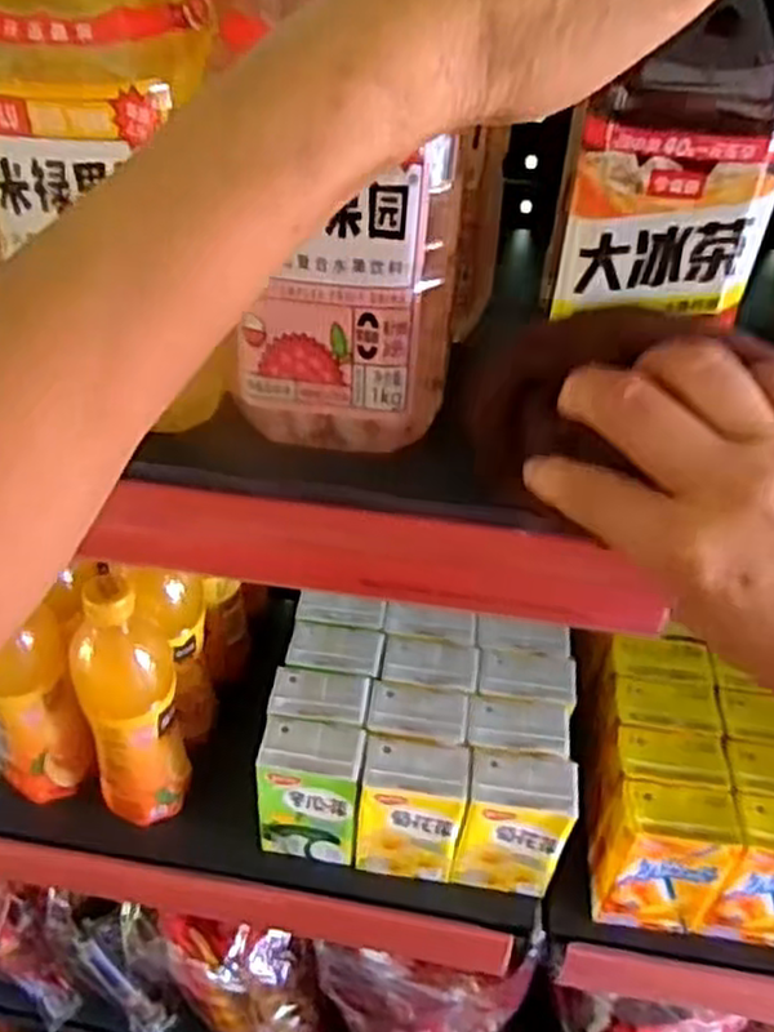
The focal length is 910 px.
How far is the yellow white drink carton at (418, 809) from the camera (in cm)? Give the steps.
Edge pixels: (419, 742), (400, 878)
True size ≈ 9.0 cm
Apparent size = sqrt((419 - 400)^2 + (878 - 742)^2) = 137 px
Depth = focal length * true size / apparent size = 910 * 9.0 / 137 = 59.8 cm
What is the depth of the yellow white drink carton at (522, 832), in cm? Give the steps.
Edge pixels: (529, 754), (505, 893)
True size ≈ 9.2 cm
Apparent size = sqrt((529 - 505)^2 + (893 - 754)^2) = 141 px
Depth = focal length * true size / apparent size = 910 * 9.2 / 141 = 59.4 cm
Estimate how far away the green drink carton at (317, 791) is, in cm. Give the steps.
Edge pixels: (311, 719), (311, 861)
True size ≈ 9.5 cm
Apparent size = 861 - 719 = 142 px
Depth = focal length * true size / apparent size = 910 * 9.5 / 142 = 60.9 cm
